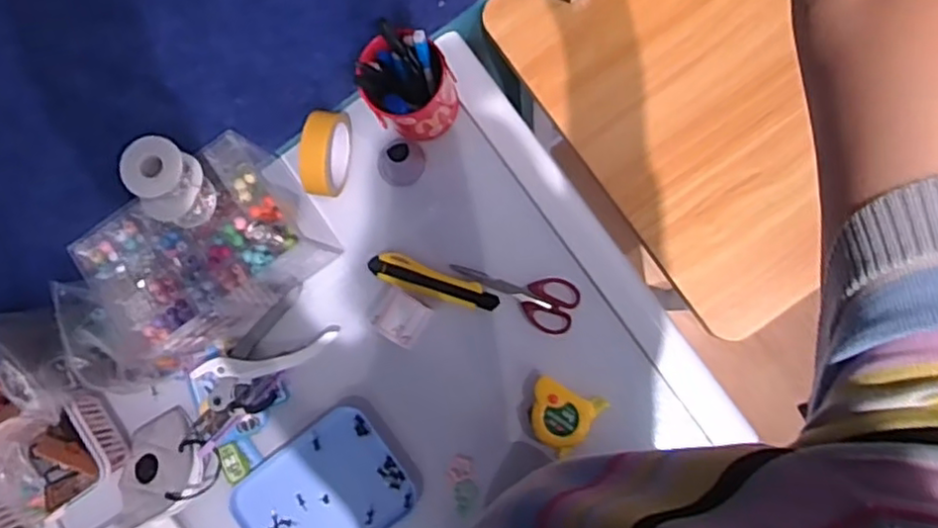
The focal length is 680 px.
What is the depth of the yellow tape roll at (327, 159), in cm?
78.2
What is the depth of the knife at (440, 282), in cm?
79.7
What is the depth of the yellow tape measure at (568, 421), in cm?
77.3
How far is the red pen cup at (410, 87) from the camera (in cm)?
75.9
